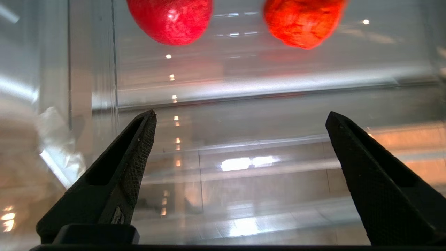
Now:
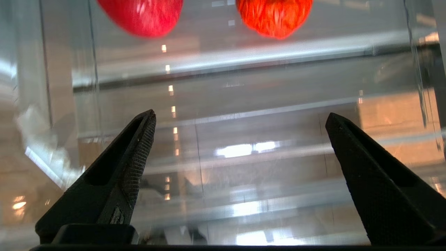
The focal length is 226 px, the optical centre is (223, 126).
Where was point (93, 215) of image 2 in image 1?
on the gripper
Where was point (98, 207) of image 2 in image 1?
on the gripper
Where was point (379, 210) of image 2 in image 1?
on the gripper
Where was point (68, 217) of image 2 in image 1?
on the gripper
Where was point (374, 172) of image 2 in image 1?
on the gripper
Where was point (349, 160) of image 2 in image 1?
on the gripper
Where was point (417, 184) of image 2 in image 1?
on the gripper
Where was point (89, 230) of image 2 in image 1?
on the gripper
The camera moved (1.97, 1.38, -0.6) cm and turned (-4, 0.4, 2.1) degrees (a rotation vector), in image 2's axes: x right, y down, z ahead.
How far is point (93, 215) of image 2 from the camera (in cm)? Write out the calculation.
In image 1: it moves with the camera, so can't triangulate
Depth ≈ 6.5 cm
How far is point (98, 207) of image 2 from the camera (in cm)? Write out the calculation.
In image 1: it moves with the camera, so can't triangulate
Depth ≈ 6.8 cm
